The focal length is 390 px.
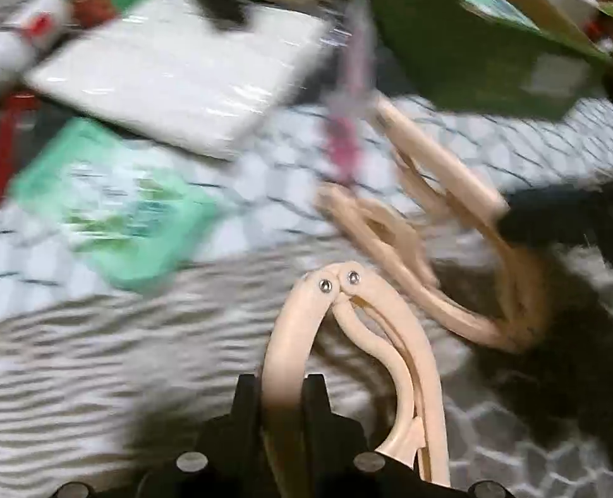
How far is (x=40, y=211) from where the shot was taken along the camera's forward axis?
168mm

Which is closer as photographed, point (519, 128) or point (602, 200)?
point (602, 200)

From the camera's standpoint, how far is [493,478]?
0.140 m

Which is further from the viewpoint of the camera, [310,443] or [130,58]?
[130,58]

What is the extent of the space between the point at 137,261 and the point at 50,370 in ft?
0.205

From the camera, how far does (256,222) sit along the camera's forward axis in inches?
7.19

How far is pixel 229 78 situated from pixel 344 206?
0.329 ft

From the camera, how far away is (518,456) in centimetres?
14.6

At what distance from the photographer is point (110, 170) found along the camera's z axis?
185 mm

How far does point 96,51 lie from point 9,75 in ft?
0.224

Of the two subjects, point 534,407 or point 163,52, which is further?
point 163,52

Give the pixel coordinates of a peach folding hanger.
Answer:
(411,346)

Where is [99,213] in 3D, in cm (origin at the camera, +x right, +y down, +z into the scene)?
(-10.0, -1.9, 17.1)

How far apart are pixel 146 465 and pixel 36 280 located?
100mm

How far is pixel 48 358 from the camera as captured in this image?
137 mm

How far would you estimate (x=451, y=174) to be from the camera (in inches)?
4.97

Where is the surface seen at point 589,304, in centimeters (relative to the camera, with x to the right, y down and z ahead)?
(17.6, 2.9, 19.3)

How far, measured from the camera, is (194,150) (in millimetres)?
182
